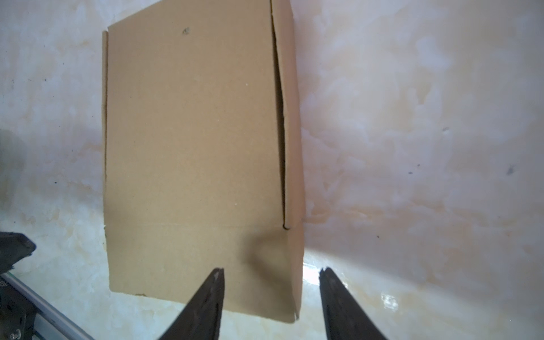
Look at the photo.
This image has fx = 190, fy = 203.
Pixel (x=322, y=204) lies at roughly 0.147 metres from the camera.
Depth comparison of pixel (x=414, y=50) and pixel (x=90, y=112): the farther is pixel (x=90, y=112).
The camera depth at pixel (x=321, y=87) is 0.149 metres.
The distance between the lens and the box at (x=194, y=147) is 0.124 metres.
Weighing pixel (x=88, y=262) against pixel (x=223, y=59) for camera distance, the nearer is pixel (x=223, y=59).
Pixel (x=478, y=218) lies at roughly 0.116 metres from the camera.
